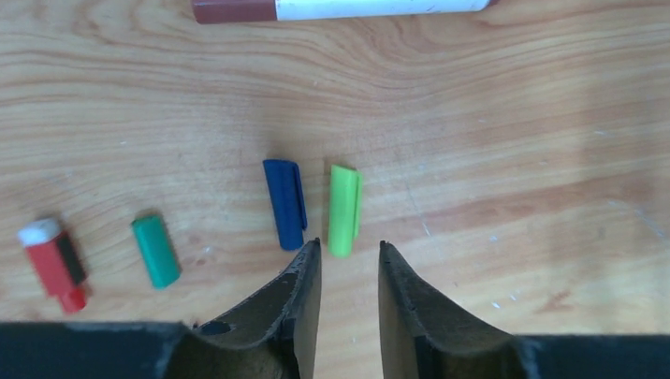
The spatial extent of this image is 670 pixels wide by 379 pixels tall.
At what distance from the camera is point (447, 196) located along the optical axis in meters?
0.195

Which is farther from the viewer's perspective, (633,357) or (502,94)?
(502,94)

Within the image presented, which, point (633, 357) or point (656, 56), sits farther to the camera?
point (656, 56)

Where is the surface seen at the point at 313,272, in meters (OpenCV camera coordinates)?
(-0.006, 0.024, 0.116)

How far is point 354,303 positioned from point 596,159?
0.144 metres

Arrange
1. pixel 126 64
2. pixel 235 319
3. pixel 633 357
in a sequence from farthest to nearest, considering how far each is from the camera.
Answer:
pixel 126 64, pixel 235 319, pixel 633 357

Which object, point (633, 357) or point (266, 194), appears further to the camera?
point (266, 194)

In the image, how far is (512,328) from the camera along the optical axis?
0.221m

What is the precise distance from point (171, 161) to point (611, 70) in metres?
0.208

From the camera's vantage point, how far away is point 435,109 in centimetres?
18.3

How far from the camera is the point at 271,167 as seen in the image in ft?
0.560

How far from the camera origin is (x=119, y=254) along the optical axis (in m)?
0.182

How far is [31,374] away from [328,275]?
6.63 inches

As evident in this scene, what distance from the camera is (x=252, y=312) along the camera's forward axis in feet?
0.276

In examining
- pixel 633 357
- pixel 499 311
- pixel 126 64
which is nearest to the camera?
pixel 633 357

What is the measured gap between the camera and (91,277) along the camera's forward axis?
182 mm

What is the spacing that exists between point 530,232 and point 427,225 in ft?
0.189

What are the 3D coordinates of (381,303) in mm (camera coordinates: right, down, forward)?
(15, 37, 128)

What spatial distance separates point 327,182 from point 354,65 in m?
0.052

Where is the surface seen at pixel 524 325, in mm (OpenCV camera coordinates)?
(108, 77, 221)

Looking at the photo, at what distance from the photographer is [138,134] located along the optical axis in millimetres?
170

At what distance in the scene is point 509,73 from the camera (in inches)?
7.20

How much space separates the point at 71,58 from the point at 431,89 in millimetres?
145
